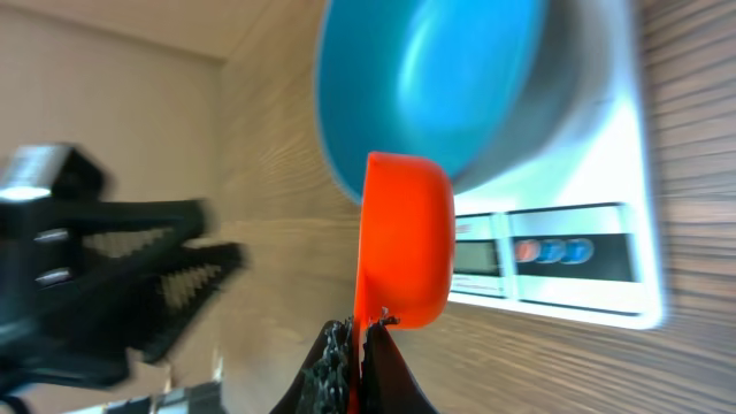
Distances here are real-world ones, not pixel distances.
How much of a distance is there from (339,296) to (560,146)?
0.980 ft

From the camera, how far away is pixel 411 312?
10.5 centimetres

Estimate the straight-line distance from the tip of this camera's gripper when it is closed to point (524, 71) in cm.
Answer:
10.4

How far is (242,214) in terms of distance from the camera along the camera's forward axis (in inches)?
28.64

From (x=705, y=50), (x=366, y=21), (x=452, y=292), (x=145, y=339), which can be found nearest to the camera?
(x=705, y=50)

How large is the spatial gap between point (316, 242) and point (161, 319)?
0.893ft

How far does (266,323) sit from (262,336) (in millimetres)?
27

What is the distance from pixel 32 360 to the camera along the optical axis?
151 millimetres

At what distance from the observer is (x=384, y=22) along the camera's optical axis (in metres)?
0.250

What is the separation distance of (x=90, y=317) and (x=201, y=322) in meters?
0.768

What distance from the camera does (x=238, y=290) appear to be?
2.415ft

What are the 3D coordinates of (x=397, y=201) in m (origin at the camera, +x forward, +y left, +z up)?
(0.108, -0.009, 0.001)

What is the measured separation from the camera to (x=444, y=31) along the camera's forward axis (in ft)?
0.789

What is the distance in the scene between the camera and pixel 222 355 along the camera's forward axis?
2.739ft

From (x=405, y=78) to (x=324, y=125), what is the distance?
6.8 cm

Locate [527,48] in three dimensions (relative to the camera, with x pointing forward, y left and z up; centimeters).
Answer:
(12.7, -5.6, 5.4)

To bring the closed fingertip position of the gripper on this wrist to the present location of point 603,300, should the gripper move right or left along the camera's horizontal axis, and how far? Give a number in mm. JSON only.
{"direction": "right", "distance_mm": 121}

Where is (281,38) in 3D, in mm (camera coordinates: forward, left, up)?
(576, 130, 258)

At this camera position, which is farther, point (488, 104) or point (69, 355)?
point (488, 104)

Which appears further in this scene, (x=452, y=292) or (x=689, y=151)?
(x=452, y=292)

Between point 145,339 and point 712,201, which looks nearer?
point 712,201

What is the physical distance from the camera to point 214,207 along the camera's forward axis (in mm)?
892

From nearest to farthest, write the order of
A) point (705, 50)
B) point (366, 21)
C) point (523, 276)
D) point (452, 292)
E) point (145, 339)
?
point (705, 50) → point (145, 339) → point (523, 276) → point (366, 21) → point (452, 292)

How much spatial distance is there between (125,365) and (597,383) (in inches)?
10.00

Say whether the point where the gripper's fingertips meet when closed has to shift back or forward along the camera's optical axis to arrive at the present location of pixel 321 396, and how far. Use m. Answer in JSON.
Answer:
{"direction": "back", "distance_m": 0.035}

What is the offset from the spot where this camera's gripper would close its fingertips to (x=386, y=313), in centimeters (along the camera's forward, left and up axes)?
(0.9, -0.6, 0.5)

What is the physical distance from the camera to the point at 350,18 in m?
0.244
